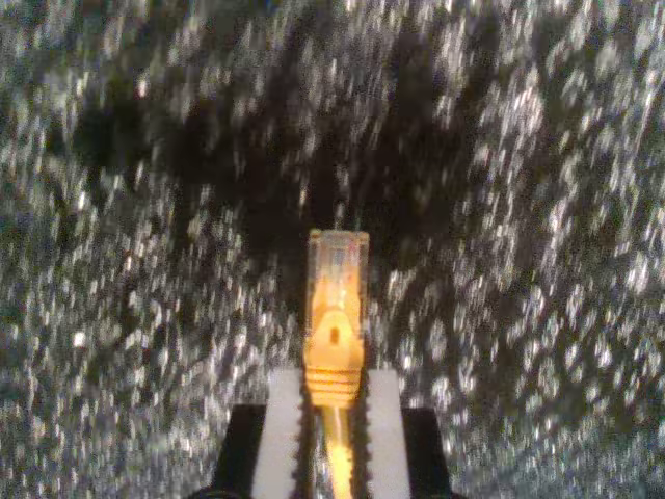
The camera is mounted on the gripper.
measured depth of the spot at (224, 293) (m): 0.157
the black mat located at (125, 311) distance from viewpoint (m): 0.155
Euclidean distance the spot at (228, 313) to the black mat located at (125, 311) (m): 0.025
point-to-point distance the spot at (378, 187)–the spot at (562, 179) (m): 0.046
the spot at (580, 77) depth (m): 0.145
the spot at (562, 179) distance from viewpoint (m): 0.156
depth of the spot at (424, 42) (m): 0.136
